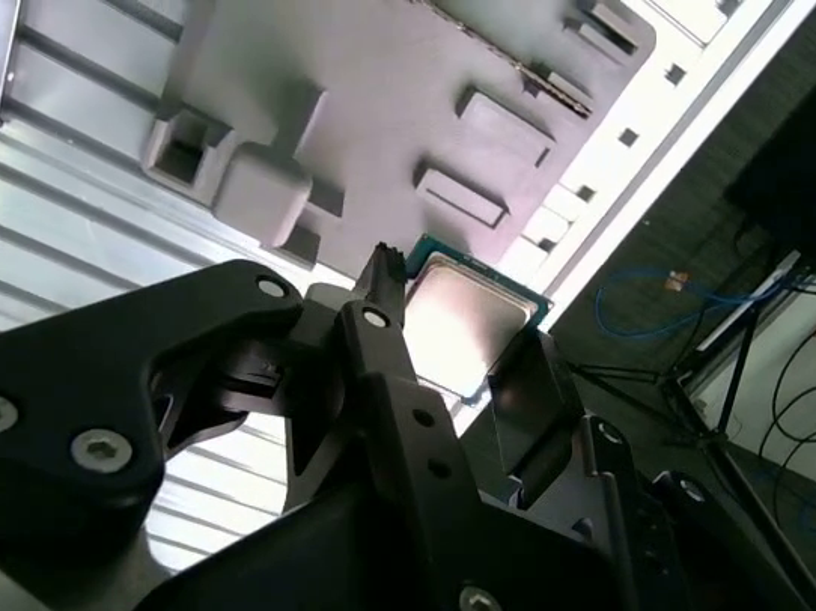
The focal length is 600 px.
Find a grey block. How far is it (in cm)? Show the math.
Pixel: (267, 188)
Edges: (225, 176), (301, 214)
Span in pixels = √((301 - 225)² + (214 - 176)²) = 85 px
Actual span ≈ 2.9 cm
Depth = focal length × actual span / span in pixels = 600 × 2.9 / 85 = 20.5 cm
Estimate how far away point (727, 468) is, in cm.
115.8
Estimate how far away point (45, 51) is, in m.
0.311
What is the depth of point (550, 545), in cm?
8.7
